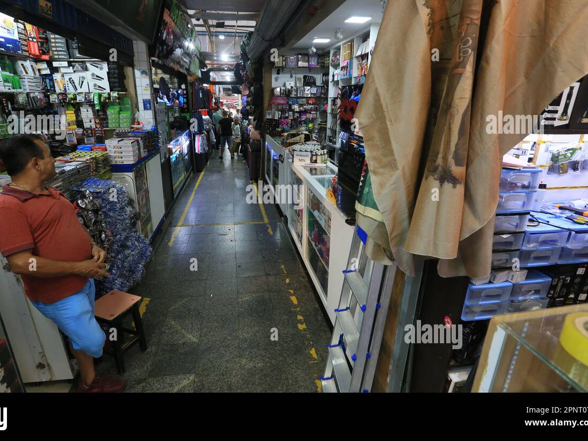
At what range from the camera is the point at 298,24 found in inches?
236

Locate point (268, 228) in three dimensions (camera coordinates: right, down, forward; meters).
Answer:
(-0.49, 0.14, 5.86)

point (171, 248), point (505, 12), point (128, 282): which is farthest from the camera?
point (171, 248)

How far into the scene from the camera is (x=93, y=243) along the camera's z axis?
7.98 feet

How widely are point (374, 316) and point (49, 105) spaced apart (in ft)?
21.1

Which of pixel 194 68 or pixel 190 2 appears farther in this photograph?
pixel 194 68

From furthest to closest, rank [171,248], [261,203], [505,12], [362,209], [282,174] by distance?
[261,203] > [282,174] > [171,248] > [362,209] > [505,12]

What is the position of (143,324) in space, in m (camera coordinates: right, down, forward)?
(-1.57, 1.08, 3.24)

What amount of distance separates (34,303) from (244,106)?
43.1 ft

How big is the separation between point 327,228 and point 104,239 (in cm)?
234

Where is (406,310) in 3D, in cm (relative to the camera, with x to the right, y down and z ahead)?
(57, 46, 168)

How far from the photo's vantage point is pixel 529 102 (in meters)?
0.96

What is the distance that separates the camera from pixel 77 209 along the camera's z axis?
9.72 feet

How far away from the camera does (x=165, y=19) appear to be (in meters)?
5.52

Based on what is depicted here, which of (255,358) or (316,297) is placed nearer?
(255,358)

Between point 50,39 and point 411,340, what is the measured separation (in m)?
6.70

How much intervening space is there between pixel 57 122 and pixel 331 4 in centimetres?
491

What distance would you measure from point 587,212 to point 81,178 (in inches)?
175

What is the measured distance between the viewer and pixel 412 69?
102cm

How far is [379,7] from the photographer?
4.36 meters

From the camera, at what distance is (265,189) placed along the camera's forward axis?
8181 mm

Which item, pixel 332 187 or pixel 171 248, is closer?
pixel 332 187

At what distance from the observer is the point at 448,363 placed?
6.23ft
